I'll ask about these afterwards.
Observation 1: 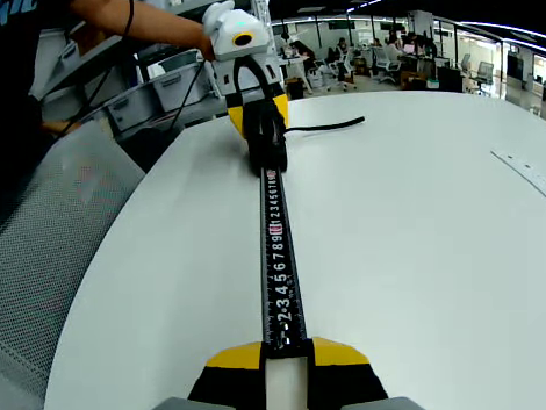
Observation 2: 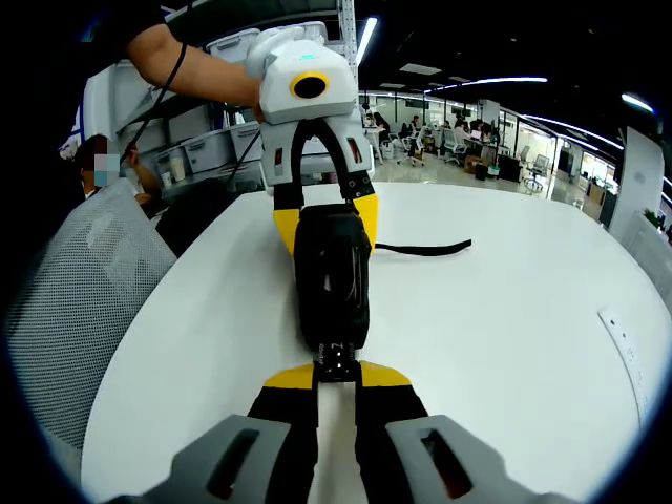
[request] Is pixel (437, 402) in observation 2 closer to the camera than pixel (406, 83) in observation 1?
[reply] yes
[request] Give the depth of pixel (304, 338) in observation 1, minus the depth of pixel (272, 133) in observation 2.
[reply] -3.9 cm
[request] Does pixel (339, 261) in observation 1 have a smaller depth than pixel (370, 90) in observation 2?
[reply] yes
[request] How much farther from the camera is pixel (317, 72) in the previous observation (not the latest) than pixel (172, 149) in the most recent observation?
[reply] 321.9 cm
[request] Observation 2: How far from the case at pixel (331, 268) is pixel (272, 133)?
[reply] 12.6 cm
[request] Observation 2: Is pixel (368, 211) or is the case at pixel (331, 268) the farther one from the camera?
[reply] pixel (368, 211)
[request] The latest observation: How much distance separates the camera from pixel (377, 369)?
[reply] 9.4 cm
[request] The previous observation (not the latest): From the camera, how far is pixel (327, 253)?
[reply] 18.1 cm
